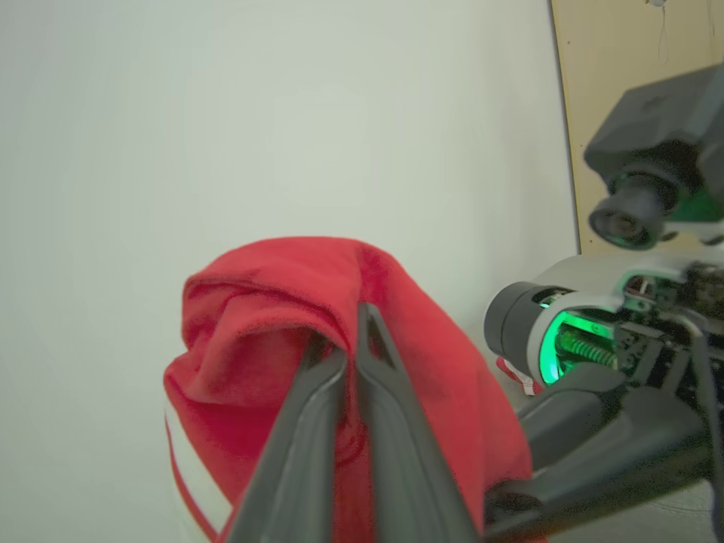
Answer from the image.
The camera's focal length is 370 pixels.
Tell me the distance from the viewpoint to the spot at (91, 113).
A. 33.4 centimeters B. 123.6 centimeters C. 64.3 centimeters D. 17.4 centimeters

C.

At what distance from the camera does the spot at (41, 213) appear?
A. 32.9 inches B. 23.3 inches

B.

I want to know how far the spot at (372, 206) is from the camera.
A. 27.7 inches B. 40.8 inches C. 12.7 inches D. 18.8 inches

B.

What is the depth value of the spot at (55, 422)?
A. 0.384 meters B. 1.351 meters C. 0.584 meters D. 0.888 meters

C.

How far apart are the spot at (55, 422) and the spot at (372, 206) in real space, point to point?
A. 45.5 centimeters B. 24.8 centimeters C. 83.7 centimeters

C.

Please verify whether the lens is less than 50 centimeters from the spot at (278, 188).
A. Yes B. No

B.

